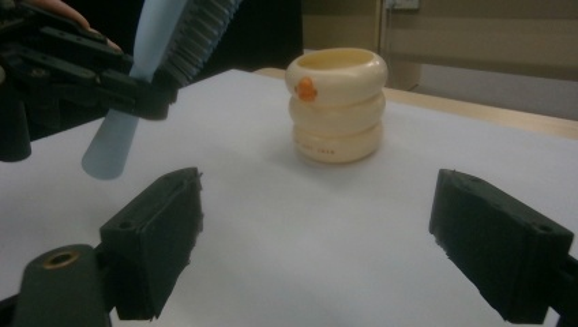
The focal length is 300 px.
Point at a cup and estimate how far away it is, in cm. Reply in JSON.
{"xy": [336, 105], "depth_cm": 28.3}
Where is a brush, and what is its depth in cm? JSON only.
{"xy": [153, 64], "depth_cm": 17.9}
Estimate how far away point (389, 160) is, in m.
0.319
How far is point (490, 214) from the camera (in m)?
0.073
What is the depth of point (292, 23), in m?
1.512
